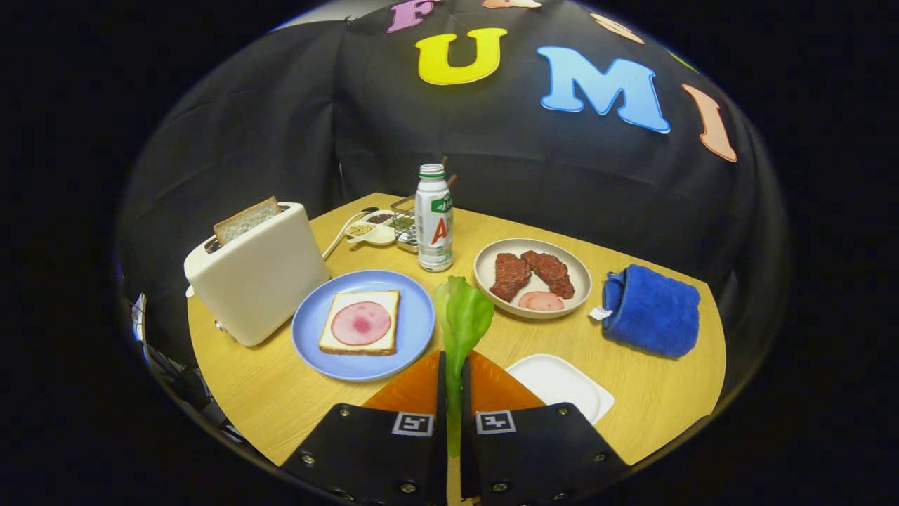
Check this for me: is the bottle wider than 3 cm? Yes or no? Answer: yes
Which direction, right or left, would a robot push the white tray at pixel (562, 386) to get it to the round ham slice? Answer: left
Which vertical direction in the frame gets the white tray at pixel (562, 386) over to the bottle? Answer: up
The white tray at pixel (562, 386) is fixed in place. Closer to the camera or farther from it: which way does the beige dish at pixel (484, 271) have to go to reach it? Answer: closer
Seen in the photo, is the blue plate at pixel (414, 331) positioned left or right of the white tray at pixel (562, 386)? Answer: left
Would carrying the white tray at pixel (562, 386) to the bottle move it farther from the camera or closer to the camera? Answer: farther
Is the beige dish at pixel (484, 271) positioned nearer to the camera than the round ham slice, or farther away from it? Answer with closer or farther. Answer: farther
